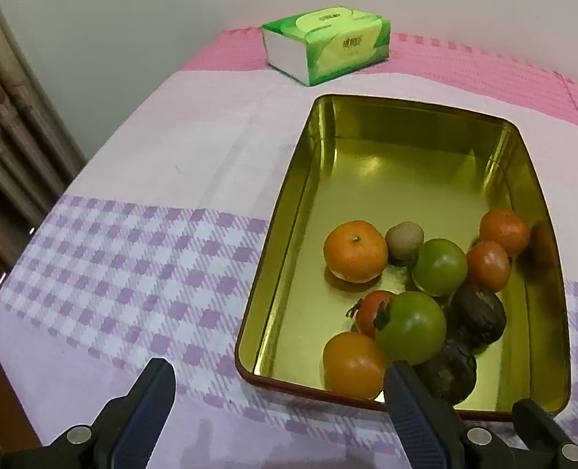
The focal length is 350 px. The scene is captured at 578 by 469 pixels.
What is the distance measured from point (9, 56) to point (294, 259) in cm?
100.7

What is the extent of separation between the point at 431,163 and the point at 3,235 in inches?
42.01

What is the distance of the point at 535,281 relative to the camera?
190 millimetres

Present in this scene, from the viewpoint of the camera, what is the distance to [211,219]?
26.8 cm

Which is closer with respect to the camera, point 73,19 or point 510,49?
point 510,49

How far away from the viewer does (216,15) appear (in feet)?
1.733

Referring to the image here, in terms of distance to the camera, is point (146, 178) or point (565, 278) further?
point (146, 178)

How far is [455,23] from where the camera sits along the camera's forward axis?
1.362 ft

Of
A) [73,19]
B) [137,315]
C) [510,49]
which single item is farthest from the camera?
[73,19]

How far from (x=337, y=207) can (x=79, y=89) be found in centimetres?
85.2

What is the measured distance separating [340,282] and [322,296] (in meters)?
0.016

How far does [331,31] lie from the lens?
34.6 centimetres

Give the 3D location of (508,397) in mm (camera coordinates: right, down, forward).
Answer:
(132, 92, 163)

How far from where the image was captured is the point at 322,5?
1.538 feet

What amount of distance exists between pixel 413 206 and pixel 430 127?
0.256 ft

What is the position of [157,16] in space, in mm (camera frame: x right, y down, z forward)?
(-244, -425, 551)

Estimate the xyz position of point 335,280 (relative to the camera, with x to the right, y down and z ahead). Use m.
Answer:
(0.030, 0.029, 0.225)

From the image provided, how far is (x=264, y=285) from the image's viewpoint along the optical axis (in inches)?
7.47

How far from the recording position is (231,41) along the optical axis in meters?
0.503

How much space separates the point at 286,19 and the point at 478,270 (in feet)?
1.172

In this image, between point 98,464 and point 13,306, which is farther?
point 13,306

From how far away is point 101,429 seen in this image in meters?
0.070

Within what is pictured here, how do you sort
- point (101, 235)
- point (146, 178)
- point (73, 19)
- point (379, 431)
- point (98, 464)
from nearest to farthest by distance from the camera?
point (98, 464) < point (379, 431) < point (101, 235) < point (146, 178) < point (73, 19)
